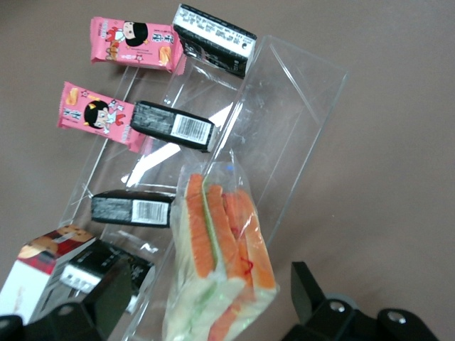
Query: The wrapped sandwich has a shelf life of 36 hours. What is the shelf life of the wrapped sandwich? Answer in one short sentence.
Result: The wrapped sandwich has a shelf life of 36 hours.
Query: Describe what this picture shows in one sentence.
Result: Pink and black packages, a wrapped sandwich and a box sit on and around clear plastic trays on a brownish-grey surface, with black gripper fingers at the bottom edge.
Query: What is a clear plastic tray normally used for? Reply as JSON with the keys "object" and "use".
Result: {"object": "clear plastic tray", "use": "holding and organizing items"}
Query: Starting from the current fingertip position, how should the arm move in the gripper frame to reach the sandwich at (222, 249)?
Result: Right: 0.5 cm, up: 1.3 cm, back: 0.7 cm.
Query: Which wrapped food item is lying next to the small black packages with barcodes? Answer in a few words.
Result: a sandwich in clear wrap
